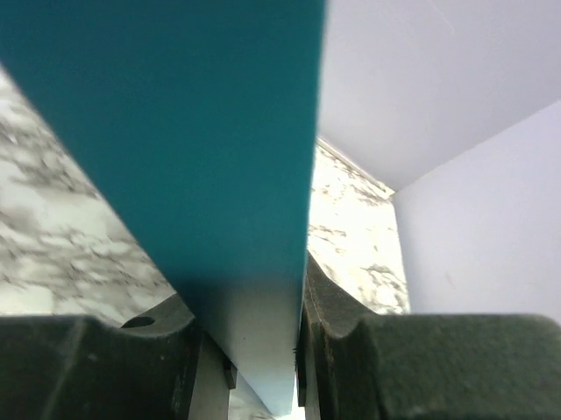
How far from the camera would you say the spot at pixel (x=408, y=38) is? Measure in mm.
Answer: 550mm
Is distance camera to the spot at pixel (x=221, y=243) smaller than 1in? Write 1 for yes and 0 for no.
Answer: 0
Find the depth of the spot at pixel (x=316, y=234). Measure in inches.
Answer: 22.1in
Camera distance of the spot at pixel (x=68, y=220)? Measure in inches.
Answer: 12.8in
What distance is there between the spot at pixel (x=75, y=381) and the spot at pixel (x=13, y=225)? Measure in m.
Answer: 0.336m
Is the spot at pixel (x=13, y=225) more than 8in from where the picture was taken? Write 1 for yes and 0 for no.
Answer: 1
